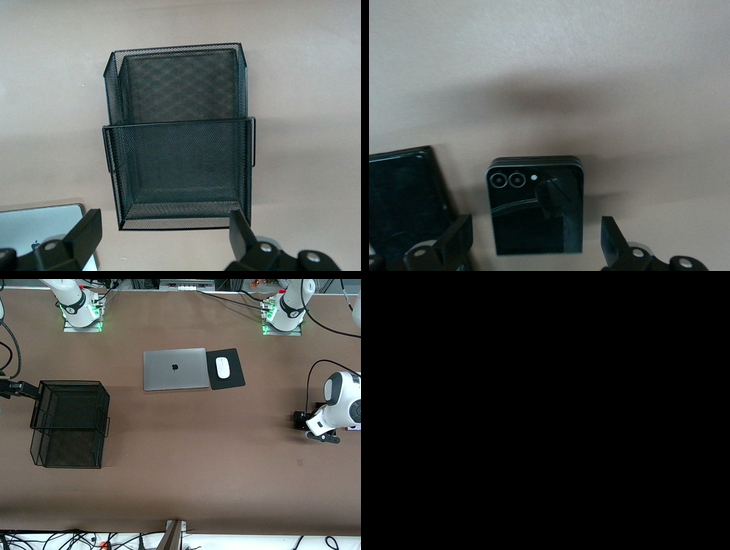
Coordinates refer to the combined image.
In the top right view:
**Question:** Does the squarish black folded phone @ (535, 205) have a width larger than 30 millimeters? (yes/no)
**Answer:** Yes.

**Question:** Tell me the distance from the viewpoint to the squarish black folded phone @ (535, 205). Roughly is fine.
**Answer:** 16 centimeters.

